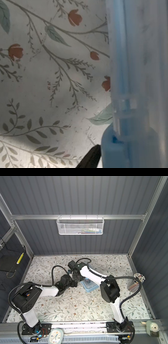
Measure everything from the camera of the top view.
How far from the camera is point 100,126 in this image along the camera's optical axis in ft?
0.574

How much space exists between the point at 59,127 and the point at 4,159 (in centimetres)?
5.4

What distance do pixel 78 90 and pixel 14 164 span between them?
0.082 meters

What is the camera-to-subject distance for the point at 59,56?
174mm

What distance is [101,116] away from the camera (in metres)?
0.174

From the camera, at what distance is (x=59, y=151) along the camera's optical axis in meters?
0.179

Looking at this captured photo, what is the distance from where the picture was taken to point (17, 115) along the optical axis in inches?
7.08

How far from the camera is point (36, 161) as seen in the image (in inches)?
7.13

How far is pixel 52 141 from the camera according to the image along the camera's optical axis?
7.04 inches

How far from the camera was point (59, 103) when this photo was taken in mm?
176

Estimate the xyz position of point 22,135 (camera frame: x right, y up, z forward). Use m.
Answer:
(-0.050, -0.041, 0.181)

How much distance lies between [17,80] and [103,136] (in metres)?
0.101

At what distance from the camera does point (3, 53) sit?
17.8 cm

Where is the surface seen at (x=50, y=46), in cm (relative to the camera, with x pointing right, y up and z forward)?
(-2.5, 2.7, 17.4)

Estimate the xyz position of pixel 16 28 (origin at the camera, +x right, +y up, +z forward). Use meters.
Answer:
(-0.051, 0.039, 0.176)
